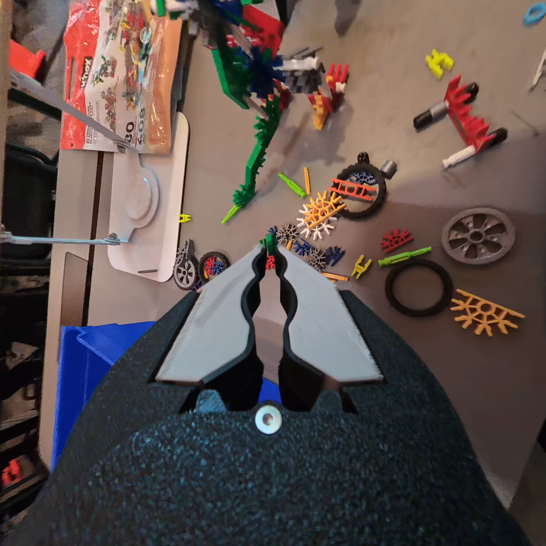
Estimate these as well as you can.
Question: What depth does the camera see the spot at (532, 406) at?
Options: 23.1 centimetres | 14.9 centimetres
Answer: 14.9 centimetres

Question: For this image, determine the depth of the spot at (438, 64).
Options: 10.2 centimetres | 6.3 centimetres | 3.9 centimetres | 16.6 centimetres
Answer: 16.6 centimetres

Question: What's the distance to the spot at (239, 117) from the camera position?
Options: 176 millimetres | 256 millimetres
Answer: 256 millimetres

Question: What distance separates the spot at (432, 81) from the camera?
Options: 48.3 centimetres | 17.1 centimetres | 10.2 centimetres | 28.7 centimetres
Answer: 17.1 centimetres

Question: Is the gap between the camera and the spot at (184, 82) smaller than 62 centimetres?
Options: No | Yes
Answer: Yes

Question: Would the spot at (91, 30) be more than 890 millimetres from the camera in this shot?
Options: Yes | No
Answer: No

